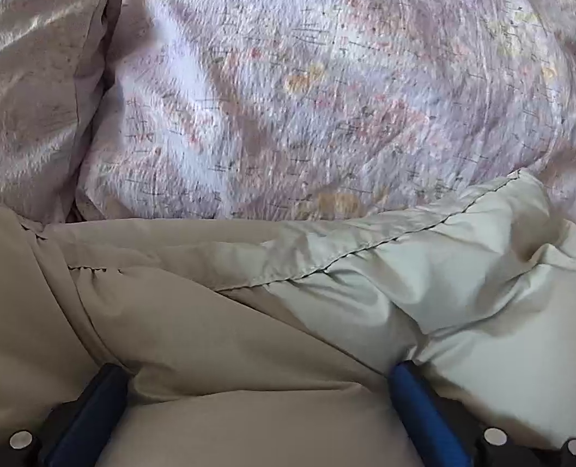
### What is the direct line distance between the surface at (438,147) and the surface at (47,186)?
0.218m.

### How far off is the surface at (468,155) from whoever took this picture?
0.160m.

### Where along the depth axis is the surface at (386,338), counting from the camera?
0.113m.

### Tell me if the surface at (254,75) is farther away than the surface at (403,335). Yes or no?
Yes.

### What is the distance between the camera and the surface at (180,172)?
0.168m.

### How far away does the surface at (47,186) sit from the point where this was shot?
0.158m.

